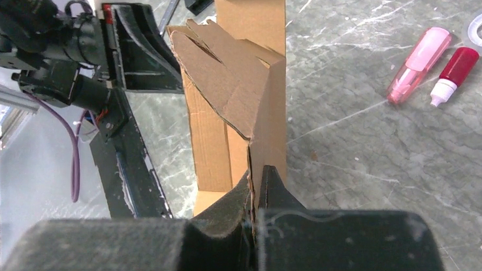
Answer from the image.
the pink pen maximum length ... 0.087 m.
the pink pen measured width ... 0.024 m.
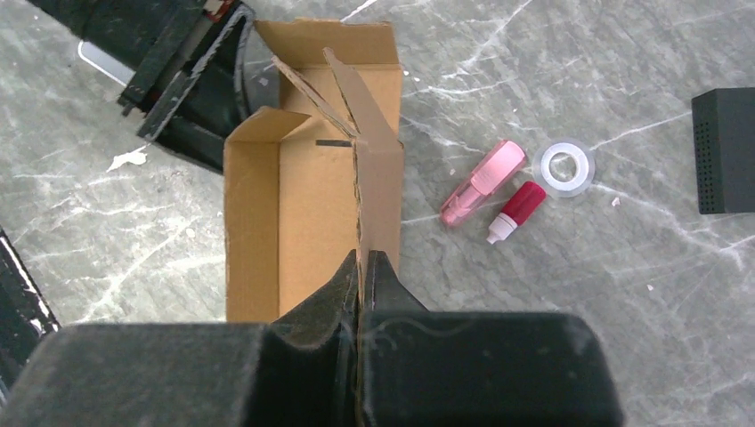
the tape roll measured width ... 0.049 m.
